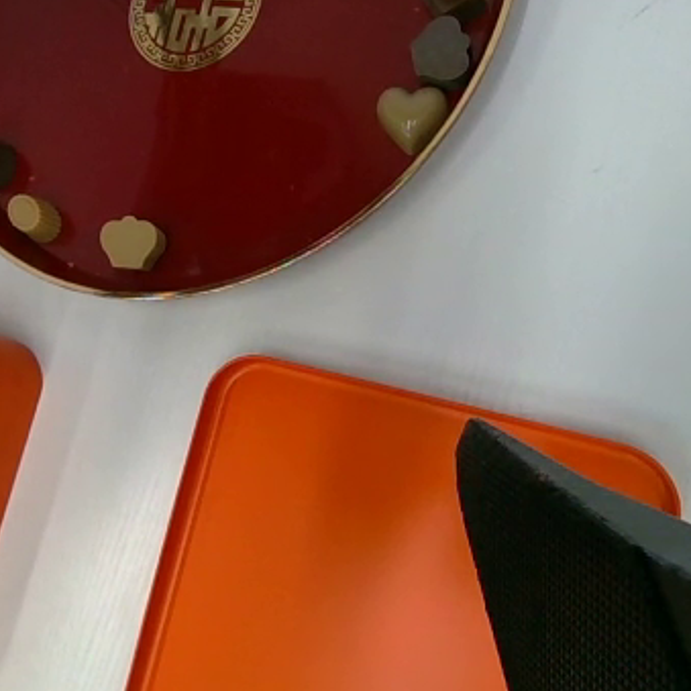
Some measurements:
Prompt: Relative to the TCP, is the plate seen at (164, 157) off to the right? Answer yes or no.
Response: no

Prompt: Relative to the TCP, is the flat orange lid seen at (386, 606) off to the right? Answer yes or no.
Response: yes

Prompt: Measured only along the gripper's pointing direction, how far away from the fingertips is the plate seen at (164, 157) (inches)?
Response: roughly 8.9 inches

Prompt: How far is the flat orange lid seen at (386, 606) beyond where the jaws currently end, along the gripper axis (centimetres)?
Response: roughly 3.8 centimetres

